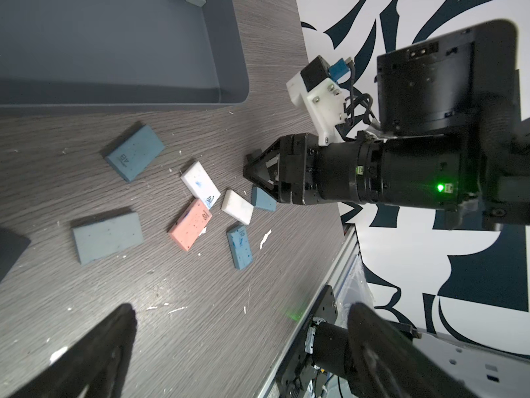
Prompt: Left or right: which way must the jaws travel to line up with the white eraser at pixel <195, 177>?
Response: left

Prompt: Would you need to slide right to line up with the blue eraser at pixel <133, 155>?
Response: no

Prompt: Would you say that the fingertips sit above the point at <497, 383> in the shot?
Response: yes

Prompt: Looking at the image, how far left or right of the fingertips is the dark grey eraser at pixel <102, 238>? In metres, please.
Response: left by 0.10

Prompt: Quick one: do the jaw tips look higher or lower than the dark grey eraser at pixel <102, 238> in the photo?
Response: lower

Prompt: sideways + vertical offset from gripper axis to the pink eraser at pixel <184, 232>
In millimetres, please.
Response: left by 52, down by 42

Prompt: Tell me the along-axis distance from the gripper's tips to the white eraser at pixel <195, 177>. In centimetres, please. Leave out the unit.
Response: 15

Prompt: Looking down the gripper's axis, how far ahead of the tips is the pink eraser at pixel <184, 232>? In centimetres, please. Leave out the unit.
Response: 11

